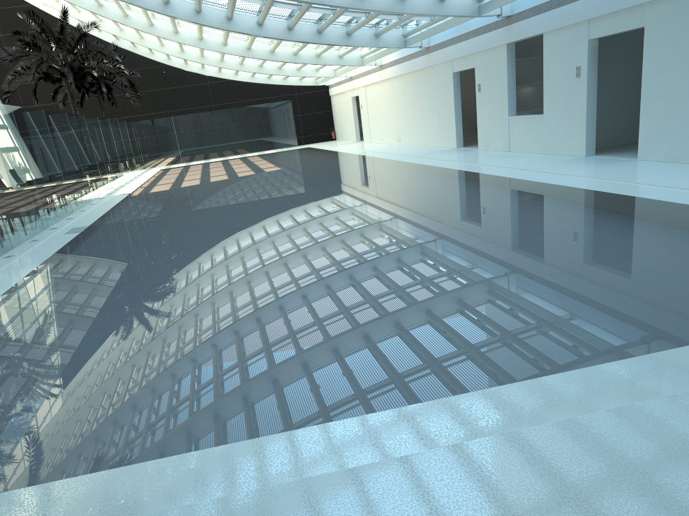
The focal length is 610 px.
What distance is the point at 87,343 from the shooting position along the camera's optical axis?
5434 millimetres

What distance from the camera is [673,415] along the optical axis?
2878 mm

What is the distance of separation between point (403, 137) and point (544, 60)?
11.9 metres

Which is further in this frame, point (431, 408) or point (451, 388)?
point (451, 388)

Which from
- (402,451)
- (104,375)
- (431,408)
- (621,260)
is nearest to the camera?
(402,451)

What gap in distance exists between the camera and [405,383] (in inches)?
147

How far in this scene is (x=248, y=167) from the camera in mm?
27163

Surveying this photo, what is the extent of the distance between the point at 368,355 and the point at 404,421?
1.07 m

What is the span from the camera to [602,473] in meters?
2.49

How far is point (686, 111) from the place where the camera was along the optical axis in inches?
424

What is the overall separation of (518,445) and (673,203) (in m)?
6.40

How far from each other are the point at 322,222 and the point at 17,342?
17.8ft

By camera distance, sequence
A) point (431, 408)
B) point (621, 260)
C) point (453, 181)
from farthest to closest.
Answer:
1. point (453, 181)
2. point (621, 260)
3. point (431, 408)

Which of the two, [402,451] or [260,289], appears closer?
[402,451]

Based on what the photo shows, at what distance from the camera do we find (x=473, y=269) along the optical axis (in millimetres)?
6162

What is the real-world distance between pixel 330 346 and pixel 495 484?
2.21 meters

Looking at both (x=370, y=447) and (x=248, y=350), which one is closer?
(x=370, y=447)

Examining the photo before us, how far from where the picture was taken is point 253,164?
28.2 metres

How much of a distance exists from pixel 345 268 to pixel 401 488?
4.44 m

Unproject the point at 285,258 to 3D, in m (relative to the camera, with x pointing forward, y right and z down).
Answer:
(7.88, -0.75, 0.01)

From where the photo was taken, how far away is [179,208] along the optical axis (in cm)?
1524

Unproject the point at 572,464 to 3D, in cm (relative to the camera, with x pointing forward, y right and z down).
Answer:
(258, 101, 91)

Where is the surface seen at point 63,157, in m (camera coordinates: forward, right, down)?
(17.70, -7.82, -2.73)
